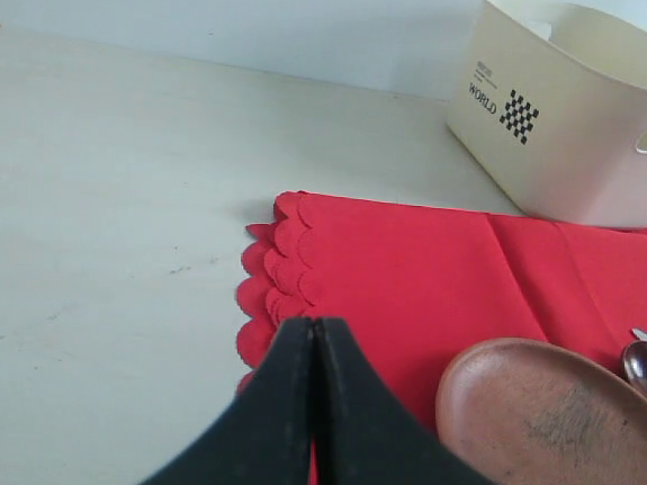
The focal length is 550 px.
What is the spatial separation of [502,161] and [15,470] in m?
0.446

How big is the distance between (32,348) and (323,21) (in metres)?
0.459

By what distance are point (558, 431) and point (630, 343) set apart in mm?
120

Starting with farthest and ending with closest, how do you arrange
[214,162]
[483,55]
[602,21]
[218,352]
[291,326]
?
[602,21] > [483,55] > [214,162] > [218,352] > [291,326]

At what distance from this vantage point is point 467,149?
578mm

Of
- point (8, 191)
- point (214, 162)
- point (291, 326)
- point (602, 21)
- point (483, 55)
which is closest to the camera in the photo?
point (291, 326)

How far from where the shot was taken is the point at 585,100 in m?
0.430

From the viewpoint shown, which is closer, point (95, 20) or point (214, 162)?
point (214, 162)

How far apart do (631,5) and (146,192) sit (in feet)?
1.877

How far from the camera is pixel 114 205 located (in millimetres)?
404

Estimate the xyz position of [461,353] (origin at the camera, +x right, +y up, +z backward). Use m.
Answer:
(0.083, -0.067, -0.341)

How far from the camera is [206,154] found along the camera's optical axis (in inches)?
18.90

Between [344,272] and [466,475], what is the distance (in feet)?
1.070

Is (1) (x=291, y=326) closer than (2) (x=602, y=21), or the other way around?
(1) (x=291, y=326)

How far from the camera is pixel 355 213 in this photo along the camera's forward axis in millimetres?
443

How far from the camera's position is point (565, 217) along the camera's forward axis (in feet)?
1.607

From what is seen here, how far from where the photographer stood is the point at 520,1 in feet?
1.913

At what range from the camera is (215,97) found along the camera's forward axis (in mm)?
567

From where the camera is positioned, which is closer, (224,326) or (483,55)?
(224,326)

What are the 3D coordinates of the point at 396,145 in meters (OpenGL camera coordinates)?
(0.075, 0.100, -0.567)

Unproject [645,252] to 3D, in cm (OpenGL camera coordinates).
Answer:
(27.8, -0.8, -49.0)

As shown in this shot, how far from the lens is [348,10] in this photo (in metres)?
0.602

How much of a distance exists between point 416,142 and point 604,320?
0.835 feet
